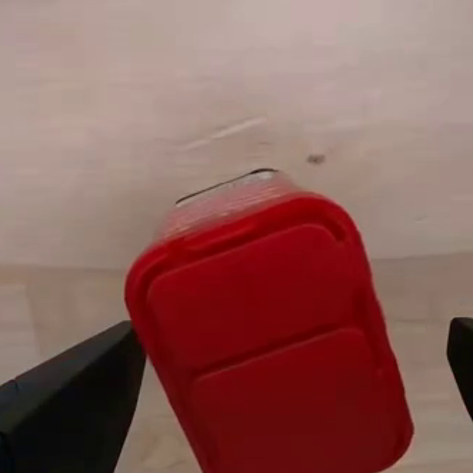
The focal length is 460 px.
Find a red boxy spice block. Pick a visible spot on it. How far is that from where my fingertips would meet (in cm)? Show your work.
Where the fingertips would meet: at (291, 342), depth: about 11.0 cm
Red boxy spice block: at (252, 302), depth: about 8.7 cm
Forward = object depth - fingertip depth = 8.7 - 11.0 = -2.3 cm
Right of the fingertips: about -0.9 cm
Down from the fingertips: about -1.1 cm
Total distance = sqrt(forward^2 + right^2 + down^2) = sqrt((-2.3)^2 + (-0.9)^2 + (-1.1)^2) = 2.7 cm
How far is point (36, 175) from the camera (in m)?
0.160
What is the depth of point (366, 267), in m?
0.088
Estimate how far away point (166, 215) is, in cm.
16.7
